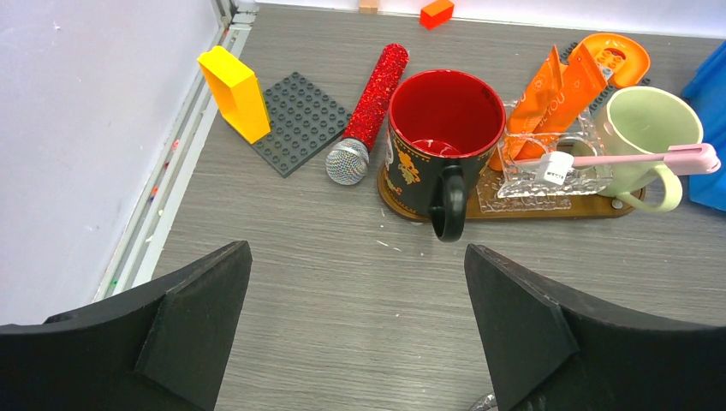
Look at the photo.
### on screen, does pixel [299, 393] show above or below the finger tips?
Below

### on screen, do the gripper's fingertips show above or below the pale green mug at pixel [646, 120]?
Below

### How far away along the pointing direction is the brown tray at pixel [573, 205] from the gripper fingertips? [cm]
Roughly 18.0 centimeters

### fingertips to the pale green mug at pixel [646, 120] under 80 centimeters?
Yes

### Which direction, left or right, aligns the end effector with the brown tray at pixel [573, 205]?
Right

